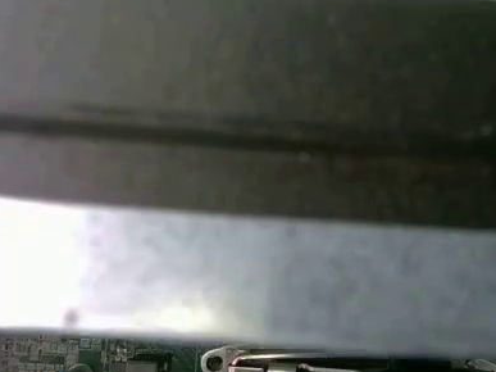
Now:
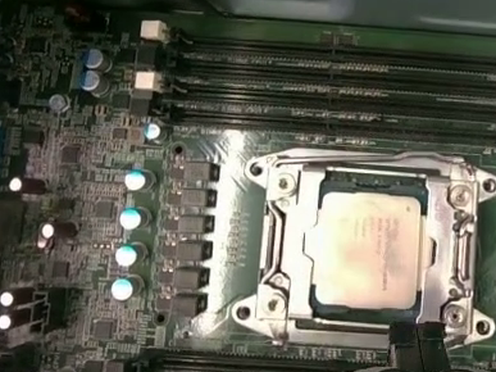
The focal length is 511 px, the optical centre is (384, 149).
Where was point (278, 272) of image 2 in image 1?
out of view
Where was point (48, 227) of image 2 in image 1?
out of view
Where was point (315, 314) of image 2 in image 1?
out of view
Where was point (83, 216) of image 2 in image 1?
out of view
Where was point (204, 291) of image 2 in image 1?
out of view
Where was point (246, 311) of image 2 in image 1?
out of view
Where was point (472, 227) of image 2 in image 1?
out of view
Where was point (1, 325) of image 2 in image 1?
out of view
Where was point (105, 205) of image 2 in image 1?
out of view
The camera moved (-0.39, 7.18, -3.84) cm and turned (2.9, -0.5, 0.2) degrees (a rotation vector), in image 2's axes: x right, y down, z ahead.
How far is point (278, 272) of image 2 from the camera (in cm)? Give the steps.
Same point in image 1: out of view, so can't triangulate
Estimated depth ≈ 19.7 cm
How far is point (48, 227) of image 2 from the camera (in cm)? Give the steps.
Same point in image 1: out of view, so can't triangulate
Estimated depth ≈ 18.7 cm
